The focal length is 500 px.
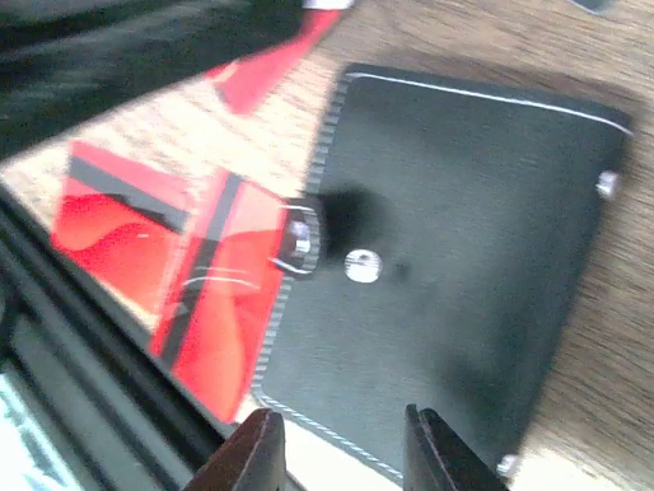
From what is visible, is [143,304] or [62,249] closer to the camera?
[143,304]

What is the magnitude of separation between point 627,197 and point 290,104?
0.110 meters

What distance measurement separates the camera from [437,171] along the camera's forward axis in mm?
128

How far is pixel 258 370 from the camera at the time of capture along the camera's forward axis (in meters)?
0.156

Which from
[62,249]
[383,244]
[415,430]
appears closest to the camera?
[415,430]

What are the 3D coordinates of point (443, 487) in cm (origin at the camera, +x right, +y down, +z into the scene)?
(1.6, 3.4, 6.7)

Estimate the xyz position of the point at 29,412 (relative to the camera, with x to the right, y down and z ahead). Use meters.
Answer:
(-0.157, 0.088, 0.259)

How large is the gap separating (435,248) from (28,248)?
23.3 centimetres

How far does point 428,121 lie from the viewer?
12.9 cm

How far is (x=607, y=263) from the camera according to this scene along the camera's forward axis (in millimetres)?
122

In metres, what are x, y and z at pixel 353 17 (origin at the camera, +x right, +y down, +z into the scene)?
(0.009, -0.075, 0.164)

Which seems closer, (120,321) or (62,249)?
(120,321)

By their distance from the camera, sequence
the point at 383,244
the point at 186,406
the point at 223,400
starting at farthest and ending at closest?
the point at 186,406 → the point at 223,400 → the point at 383,244

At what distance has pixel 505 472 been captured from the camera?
121 millimetres

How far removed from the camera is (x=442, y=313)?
12.6 centimetres

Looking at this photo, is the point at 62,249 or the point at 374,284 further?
the point at 62,249

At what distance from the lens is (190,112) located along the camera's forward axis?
0.204 metres

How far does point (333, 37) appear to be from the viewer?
0.168m

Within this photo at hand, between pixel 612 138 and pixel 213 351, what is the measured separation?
151 mm

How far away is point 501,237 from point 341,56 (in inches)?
3.33

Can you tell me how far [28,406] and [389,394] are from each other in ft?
0.728

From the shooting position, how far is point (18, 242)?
0.892 ft

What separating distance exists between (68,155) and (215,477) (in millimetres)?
230
